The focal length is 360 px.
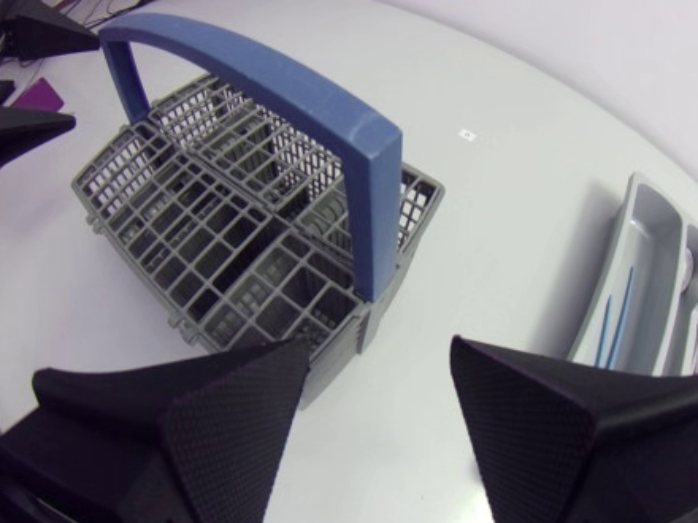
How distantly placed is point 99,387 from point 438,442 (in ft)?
0.818

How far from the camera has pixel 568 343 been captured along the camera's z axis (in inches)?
10.81

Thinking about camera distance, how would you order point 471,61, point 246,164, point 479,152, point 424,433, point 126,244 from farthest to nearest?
point 471,61 → point 479,152 → point 424,433 → point 246,164 → point 126,244

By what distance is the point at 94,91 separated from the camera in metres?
0.447

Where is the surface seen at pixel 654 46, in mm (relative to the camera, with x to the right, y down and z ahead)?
(449, -325, 318)

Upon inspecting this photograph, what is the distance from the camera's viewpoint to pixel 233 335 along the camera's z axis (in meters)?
0.159

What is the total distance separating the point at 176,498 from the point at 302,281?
5.33 inches

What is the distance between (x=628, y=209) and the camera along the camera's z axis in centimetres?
27.7

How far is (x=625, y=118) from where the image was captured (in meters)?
0.442

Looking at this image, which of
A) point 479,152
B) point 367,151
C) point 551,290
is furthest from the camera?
point 479,152

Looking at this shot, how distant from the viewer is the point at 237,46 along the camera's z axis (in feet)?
0.336

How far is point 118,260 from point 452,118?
408mm

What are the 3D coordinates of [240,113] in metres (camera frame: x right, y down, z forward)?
(-0.077, -0.101, 0.226)

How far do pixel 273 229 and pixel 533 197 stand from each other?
29.4 cm

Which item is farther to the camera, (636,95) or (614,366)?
(636,95)

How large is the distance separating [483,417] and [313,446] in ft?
0.620

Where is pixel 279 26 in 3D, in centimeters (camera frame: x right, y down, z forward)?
(-12.7, -39.8, 51.3)

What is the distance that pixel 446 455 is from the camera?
0.773 ft

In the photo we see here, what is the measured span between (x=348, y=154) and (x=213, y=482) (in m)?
0.085

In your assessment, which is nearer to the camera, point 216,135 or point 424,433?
point 216,135

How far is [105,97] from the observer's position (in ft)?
1.423

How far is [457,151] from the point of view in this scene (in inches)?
14.82

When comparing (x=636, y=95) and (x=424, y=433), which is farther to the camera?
(x=636, y=95)
